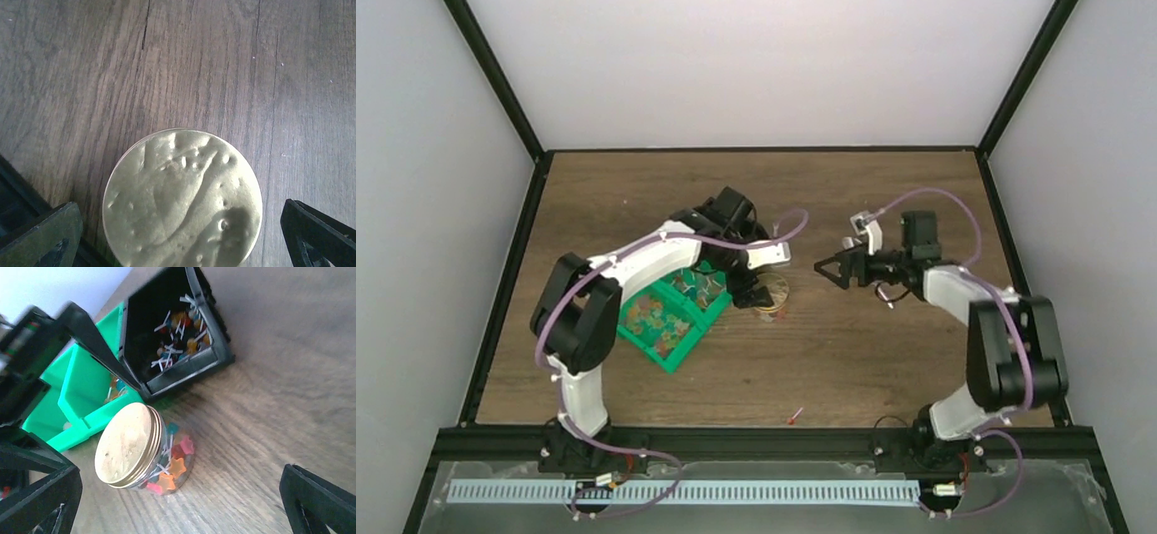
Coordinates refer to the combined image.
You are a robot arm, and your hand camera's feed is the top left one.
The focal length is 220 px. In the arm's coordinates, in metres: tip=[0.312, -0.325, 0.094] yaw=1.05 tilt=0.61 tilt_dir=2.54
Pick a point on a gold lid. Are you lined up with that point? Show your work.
Gold lid: pixel (184, 194)
Going straight down, the gripper lands at: (180, 210)
Offset right in the picture ≈ 0.003 m
Offset up in the picture ≈ 0.007 m
Picture right, in the arm's axes = (cos(yaw), sin(yaw)) = (cos(1.05), sin(1.05)) = (0.498, 0.867)
Picture up, in the arm's axes = (-sin(yaw), cos(yaw)) = (-0.867, 0.498)
Move = offset right * picture right + offset up * picture up = 0.003 * (0.498, 0.867) + 0.007 * (-0.867, 0.498) = (-0.005, 0.006) m
New position = tip + move = (0.312, -0.325) + (-0.005, 0.006) = (0.307, -0.319) m
Length of the move = sqrt((-0.005)^2 + 0.006^2) = 0.008 m
Lined up (within 0.02 m)? 0.008 < 0.02, so yes
